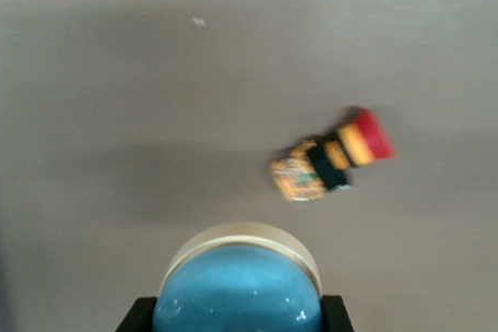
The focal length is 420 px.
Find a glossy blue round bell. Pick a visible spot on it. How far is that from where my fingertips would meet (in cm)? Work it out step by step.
Where the fingertips would meet: at (238, 314), depth ≈ 16.4 cm
Glossy blue round bell: at (238, 318), depth ≈ 12.5 cm
Forward = object depth − fingertip depth = 12.5 − 16.4 = -3.9 cm
Right of the fingertips ≈ 0.2 cm
Down from the fingertips ≈ -1.3 cm
Distance = √(forward² + right² + down²) = √((-3.9)² + 0.2² + (-1.3)²) = 4.1 cm
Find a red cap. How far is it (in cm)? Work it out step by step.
Pixel: (373, 135)
Edge pixels: (359, 111), (387, 157)
Size in pixels = √((387 − 359)² + (157 − 111)²) = 54 px
Real size ≈ 3.6 cm
Depth = focal length × real size ÷ size in pixels = 420 × 3.6 ÷ 54 = 28.0 cm
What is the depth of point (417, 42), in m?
0.279
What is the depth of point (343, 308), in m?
0.143
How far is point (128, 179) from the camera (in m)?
0.314
